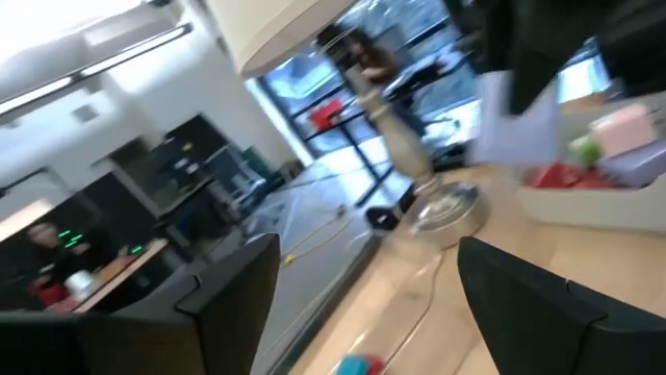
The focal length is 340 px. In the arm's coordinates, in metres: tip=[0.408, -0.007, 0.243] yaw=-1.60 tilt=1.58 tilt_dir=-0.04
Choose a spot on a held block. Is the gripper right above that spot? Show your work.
Held block: at (512, 142)
Spot straight below the gripper: below the picture
Offset right in the picture ≈ 0.086 m
Offset up in the picture ≈ 0.092 m
Picture right, in the arm's axes = (cos(yaw), sin(yaw)) = (cos(-1.60), sin(-1.60)) = (-0.029, -1.000)
Picture up, in the arm's axes = (-sin(yaw), cos(yaw)) = (1.000, -0.029)
Move = offset right · picture right + offset up · picture up = 0.086 · (-0.029, -1.000) + 0.092 · (1.000, -0.029) = (0.090, -0.089) m
Target = tip + move = (0.408, -0.007) + (0.090, -0.089) = (0.498, -0.096) m
Distance to move = √(0.090² + (-0.089)²) = 0.127 m
Lined up (within 0.02 m)? 0.127 ≥ 0.02, so no
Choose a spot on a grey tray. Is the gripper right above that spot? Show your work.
Grey tray: at (614, 193)
Spot straight below the gripper: below the picture
Offset right in the picture ≈ 0.197 m
Offset up in the picture ≈ 0.210 m
Picture right, in the arm's axes = (cos(yaw), sin(yaw)) = (cos(-1.60), sin(-1.60)) = (-0.029, -1.000)
Picture up, in the arm's axes = (-sin(yaw), cos(yaw)) = (1.000, -0.029)
Move = offset right · picture right + offset up · picture up = 0.197 · (-0.029, -1.000) + 0.210 · (1.000, -0.029) = (0.204, -0.203) m
Target = tip + move = (0.408, -0.007) + (0.204, -0.203) = (0.612, -0.210) m
Distance to move = √(0.204² + (-0.203)²) = 0.288 m
Lined up (within 0.02 m)? 0.288 ≥ 0.02, so no
